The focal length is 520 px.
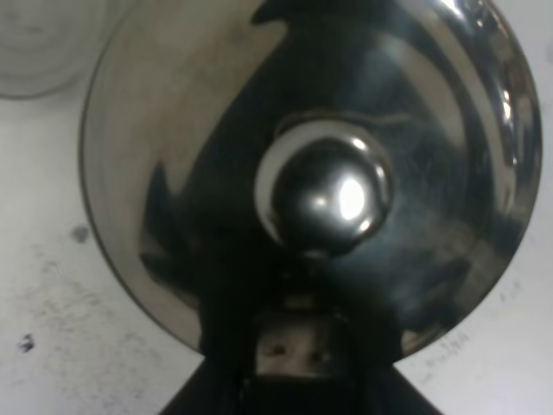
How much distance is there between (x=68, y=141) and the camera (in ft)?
0.807

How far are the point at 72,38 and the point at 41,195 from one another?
74 millimetres

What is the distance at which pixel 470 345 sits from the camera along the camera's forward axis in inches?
8.85

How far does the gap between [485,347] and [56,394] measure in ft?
0.659

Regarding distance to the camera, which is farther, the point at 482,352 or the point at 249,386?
the point at 482,352

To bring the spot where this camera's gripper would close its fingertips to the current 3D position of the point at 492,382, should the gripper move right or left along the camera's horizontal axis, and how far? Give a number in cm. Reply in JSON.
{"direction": "right", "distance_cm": 8.6}

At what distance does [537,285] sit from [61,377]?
221 mm

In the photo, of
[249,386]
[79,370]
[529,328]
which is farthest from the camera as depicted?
[79,370]

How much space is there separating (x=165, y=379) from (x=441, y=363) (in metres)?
0.126

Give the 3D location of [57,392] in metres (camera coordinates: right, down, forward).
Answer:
(-0.109, 0.088, 0.257)

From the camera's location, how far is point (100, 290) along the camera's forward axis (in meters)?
0.250

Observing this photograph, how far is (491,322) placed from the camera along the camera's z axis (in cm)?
22.3

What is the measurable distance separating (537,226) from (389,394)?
15.8 cm

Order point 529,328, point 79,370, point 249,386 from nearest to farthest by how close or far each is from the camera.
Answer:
point 249,386
point 529,328
point 79,370

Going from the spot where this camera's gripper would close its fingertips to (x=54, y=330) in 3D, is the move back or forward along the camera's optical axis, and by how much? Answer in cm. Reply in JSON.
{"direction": "forward", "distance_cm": 13.2}

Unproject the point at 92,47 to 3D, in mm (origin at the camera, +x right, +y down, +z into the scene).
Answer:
(-84, -73, 237)

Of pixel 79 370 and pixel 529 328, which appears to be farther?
pixel 79 370

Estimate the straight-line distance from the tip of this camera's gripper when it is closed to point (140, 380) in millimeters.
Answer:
153

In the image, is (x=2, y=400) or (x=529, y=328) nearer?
(x=529, y=328)

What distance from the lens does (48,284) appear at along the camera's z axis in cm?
25.4

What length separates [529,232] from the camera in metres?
0.218

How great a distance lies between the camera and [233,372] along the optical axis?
3.76 inches

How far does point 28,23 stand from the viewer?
24.0cm

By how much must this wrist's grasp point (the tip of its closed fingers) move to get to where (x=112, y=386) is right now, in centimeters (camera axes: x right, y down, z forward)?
(-8.4, 5.3, 12.9)

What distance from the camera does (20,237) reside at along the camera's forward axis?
25.4cm

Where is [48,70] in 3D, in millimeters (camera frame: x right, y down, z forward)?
(-106, -64, 242)

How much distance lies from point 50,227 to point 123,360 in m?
0.072
